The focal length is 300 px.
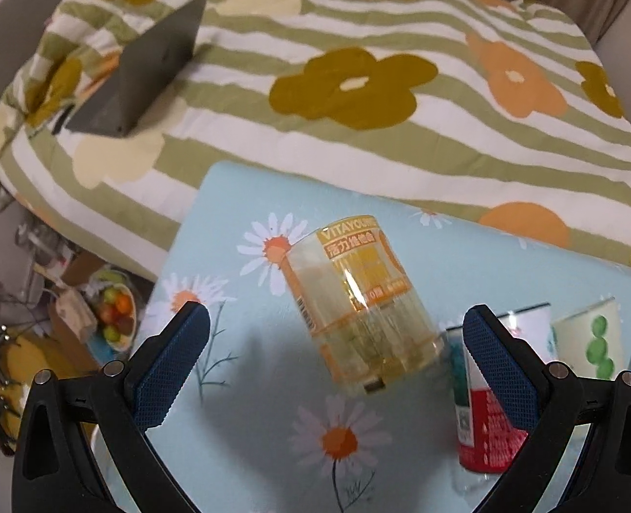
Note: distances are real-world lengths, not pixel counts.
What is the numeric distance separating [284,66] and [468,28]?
1.531 feet

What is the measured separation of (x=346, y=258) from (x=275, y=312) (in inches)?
2.91

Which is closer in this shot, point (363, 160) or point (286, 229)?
point (286, 229)

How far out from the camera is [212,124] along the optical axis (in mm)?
466

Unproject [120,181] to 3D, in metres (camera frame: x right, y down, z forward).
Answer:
(-0.365, -0.126, 0.461)

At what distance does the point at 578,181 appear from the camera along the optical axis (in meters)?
0.341

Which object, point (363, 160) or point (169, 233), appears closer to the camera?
point (363, 160)

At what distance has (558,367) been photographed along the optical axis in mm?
64

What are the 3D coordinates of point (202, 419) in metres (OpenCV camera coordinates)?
(-0.074, 0.108, 0.166)

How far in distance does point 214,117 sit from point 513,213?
1.649 ft

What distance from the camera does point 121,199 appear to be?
1.531ft

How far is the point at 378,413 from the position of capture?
166 mm

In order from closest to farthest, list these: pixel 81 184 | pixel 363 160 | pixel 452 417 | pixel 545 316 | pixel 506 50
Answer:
1. pixel 545 316
2. pixel 452 417
3. pixel 363 160
4. pixel 81 184
5. pixel 506 50

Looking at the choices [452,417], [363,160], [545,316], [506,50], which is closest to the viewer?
[545,316]

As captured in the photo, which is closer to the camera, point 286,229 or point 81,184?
point 286,229

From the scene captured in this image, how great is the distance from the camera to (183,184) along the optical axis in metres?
0.450

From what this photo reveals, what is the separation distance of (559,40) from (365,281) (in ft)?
3.668

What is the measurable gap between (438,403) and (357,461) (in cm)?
6.3

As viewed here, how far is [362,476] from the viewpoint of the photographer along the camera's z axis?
153 mm

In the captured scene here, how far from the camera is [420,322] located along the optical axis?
0.136m

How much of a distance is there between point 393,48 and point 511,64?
0.317 meters

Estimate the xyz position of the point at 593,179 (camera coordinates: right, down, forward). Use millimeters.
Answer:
(473, -113, 335)

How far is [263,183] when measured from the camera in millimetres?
215
